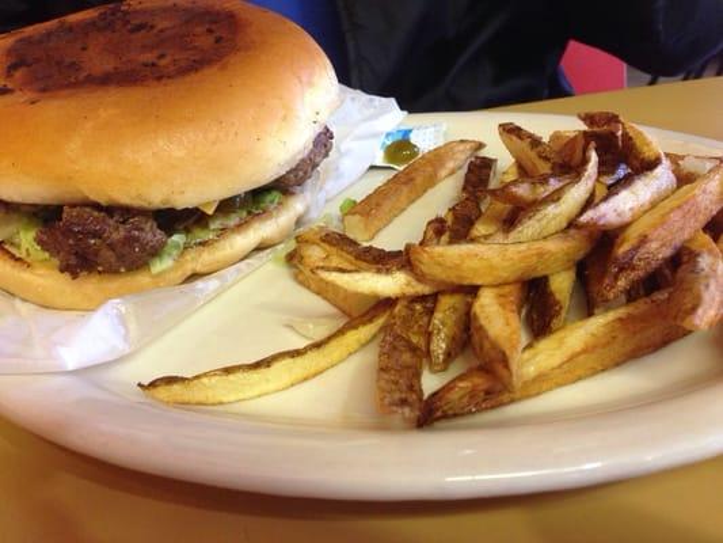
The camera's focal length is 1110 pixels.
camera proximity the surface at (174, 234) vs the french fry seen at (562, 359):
french fry seen at (562, 359)
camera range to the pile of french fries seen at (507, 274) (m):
0.30
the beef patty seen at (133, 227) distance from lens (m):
0.34
